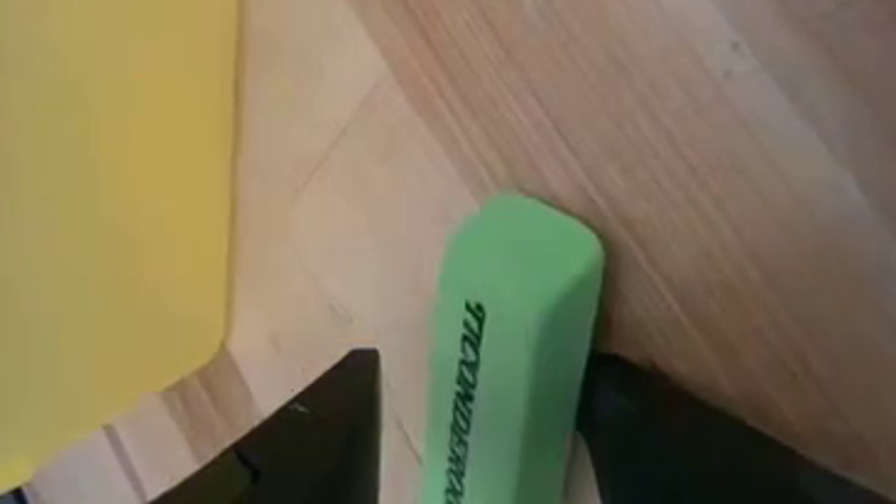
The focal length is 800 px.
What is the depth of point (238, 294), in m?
0.158
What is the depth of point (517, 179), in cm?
10.1
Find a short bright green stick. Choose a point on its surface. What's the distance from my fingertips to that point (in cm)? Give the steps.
Where the fingertips would meet: at (487, 383), depth ≈ 10.9 cm
Short bright green stick: at (498, 392), depth ≈ 9.4 cm
Forward = object depth - fingertip depth = 9.4 - 10.9 = -1.5 cm
Right of the fingertips ≈ 0.0 cm
Down from the fingertips ≈ -0.1 cm
Distance = sqrt(forward^2 + right^2 + down^2) = sqrt((-1.5)^2 + 0.0^2 + (-0.1)^2) = 1.5 cm
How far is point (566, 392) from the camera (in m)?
0.095
